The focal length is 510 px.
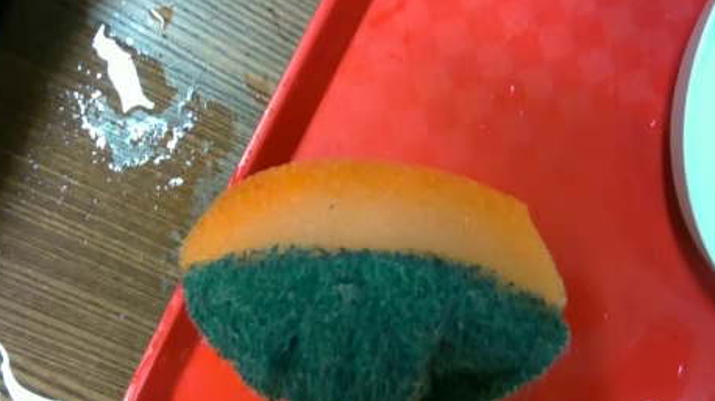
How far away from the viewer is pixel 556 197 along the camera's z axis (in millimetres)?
191

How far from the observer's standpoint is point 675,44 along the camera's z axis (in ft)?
0.64

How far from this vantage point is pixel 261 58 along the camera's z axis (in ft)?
0.60

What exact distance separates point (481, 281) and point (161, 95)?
0.483 ft

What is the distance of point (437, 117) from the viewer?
0.613 feet

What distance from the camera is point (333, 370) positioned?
0.209ft

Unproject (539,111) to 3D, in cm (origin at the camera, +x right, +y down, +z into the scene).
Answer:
(6.7, -3.3, 19.0)

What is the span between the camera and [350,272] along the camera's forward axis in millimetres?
65

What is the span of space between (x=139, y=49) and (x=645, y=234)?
0.20 metres

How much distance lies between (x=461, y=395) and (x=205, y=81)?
0.473 feet

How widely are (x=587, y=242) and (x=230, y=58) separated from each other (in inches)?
5.84

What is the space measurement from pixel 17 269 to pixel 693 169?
0.795 feet

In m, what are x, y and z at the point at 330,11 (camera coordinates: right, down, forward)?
(-0.009, -0.062, 0.170)

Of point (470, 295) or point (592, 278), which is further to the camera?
point (592, 278)

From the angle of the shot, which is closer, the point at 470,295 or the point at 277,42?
the point at 470,295

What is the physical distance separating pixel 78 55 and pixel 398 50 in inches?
4.37

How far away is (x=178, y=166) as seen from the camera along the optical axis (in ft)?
0.59

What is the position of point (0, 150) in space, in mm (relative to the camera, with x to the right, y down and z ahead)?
(-122, -17, 172)

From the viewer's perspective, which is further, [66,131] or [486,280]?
[66,131]

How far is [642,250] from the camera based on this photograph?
0.20 metres

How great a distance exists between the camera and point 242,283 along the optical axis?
65 millimetres
